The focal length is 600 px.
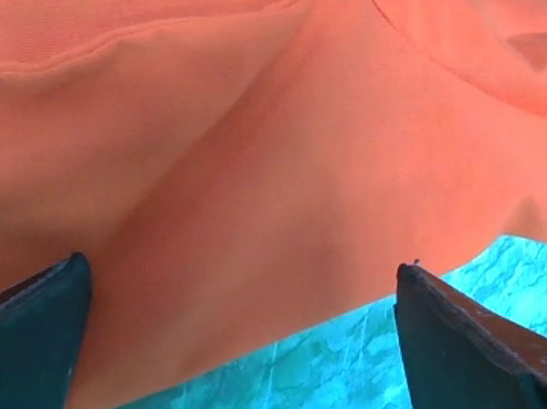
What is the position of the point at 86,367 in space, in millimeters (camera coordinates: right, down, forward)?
(-49, 42, 154)

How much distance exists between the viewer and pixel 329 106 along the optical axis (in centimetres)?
18.0

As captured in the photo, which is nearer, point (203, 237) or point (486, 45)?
point (203, 237)

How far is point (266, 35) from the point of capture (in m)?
0.168

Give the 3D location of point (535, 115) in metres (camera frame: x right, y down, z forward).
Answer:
(0.096, -0.033, 0.220)

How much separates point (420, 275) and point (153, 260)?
0.231ft

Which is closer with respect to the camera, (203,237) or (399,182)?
(203,237)

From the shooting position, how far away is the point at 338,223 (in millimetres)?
187

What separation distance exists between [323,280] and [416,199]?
4.3 centimetres

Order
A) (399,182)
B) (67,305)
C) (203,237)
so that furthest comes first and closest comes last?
(399,182) → (203,237) → (67,305)

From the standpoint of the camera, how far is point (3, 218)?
0.140 metres

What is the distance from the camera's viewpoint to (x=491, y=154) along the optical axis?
0.210 m

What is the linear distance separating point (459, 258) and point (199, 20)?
125 mm

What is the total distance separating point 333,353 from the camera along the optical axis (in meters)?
0.200

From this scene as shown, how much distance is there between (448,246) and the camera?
21.3cm

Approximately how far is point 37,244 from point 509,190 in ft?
0.527

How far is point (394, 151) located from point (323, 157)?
0.027 meters

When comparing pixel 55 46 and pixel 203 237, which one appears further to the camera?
pixel 203 237

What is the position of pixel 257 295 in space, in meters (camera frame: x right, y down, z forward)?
(-0.005, 0.027, 0.177)

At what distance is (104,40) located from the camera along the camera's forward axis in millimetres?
148

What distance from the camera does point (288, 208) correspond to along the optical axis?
0.178m

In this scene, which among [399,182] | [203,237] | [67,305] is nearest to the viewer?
[67,305]

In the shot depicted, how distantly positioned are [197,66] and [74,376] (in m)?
0.087
